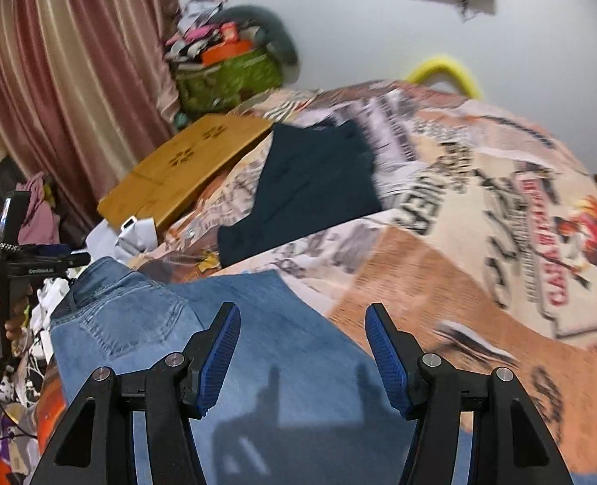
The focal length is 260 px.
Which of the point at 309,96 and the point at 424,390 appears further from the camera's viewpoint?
the point at 309,96

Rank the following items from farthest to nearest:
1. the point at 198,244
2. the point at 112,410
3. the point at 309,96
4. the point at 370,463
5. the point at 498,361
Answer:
the point at 309,96, the point at 198,244, the point at 498,361, the point at 370,463, the point at 112,410

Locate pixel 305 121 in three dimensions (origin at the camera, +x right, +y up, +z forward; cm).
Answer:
(1.6, 29.1, 58.6)

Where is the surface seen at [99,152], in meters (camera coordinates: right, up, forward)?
(-1.148, 0.521, 1.128)

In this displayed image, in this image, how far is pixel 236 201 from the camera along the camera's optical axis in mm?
465

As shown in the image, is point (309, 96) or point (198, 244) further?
point (309, 96)

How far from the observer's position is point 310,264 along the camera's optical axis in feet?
0.89

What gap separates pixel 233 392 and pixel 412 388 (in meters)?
0.16

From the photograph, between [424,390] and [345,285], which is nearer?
[424,390]

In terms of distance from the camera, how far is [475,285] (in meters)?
0.24

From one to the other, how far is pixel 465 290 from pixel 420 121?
0.41 m

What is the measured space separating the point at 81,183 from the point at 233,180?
1.30 metres

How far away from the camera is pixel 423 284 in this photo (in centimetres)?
24.6

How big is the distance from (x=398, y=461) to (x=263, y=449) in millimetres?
99

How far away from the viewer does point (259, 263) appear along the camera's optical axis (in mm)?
311

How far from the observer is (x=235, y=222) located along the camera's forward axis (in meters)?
0.45

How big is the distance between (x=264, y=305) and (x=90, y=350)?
20.7 centimetres

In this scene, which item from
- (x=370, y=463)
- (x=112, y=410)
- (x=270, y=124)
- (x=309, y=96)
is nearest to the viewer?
(x=112, y=410)

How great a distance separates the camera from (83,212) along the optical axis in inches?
46.70

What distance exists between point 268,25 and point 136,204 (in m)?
1.26

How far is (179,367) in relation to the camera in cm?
7.0

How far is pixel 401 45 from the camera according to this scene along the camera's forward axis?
96.1cm

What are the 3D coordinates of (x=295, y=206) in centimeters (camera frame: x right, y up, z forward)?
(-0.4, 5.4, 39.4)
